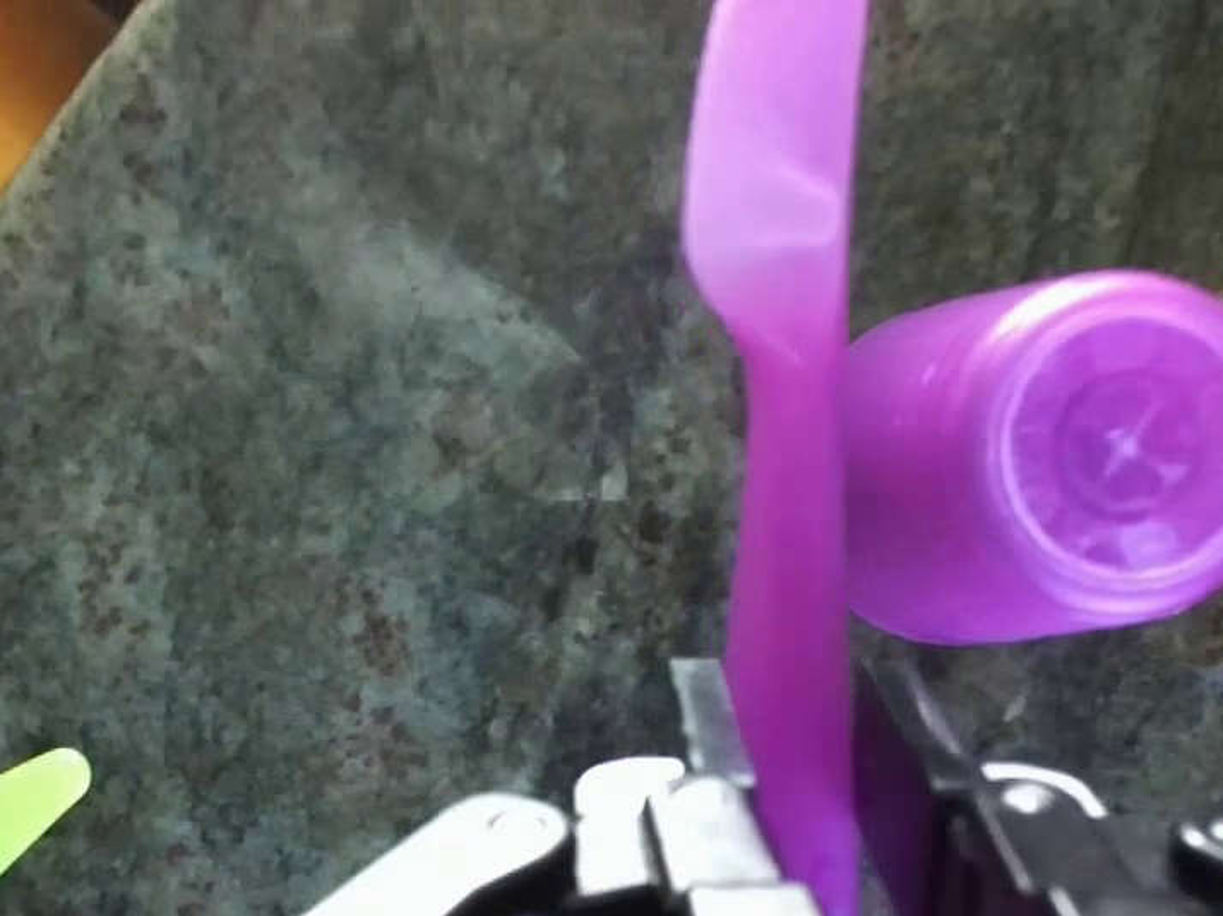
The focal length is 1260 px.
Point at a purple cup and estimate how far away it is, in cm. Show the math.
Position in the image: (1069, 442)
Endpoints: (1035, 284), (1086, 628)
Apparent size = √((1086 − 1035)² + (628 − 284)²) = 348 px
Physical size ≈ 5.7 cm
Distance = focal length × physical size / apparent size = 1260 × 5.7 / 348 = 20.6 cm
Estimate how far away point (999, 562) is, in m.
0.20
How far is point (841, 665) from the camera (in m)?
0.17
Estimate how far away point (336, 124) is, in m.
0.28
